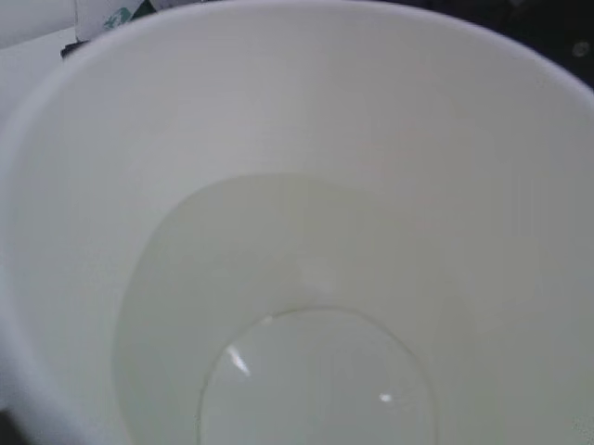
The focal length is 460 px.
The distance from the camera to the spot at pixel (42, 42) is 42.4 cm.
